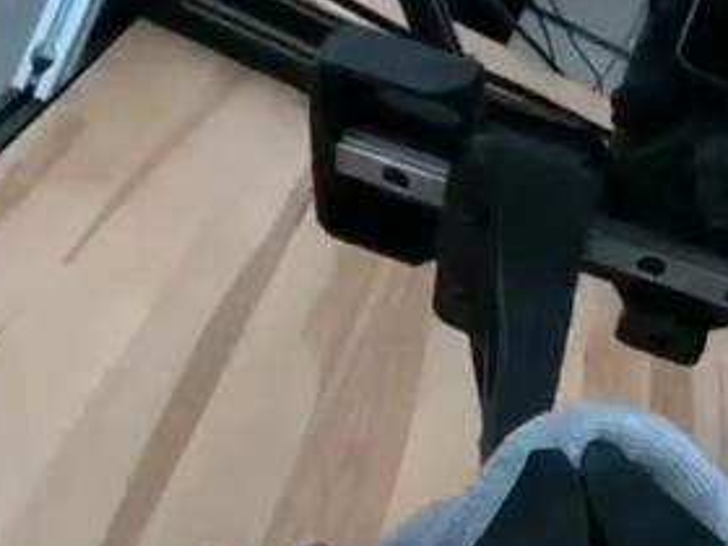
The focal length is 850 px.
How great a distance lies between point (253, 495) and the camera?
0.353m

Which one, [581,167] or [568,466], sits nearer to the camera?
[568,466]

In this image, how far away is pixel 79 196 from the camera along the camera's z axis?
0.436m

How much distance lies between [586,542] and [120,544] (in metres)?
0.279

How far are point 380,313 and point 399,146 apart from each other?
26.1 cm

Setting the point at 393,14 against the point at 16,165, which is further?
the point at 393,14

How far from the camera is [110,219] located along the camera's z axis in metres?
0.433

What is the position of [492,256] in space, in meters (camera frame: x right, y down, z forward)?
(0.026, -0.003, 0.166)

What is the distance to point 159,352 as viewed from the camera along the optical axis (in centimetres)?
38.8

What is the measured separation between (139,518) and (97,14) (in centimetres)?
28.9

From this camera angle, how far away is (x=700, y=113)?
17.0 cm

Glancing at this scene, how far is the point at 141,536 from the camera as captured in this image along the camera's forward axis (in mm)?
326

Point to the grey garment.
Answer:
(635,432)

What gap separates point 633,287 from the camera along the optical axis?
193 mm

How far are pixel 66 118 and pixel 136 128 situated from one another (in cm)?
3.5

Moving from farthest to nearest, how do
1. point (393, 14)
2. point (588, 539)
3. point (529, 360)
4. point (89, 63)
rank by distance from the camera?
point (393, 14) > point (89, 63) > point (529, 360) > point (588, 539)

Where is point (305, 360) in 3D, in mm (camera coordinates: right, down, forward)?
(-27, 42, 410)

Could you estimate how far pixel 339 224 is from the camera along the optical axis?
214 millimetres
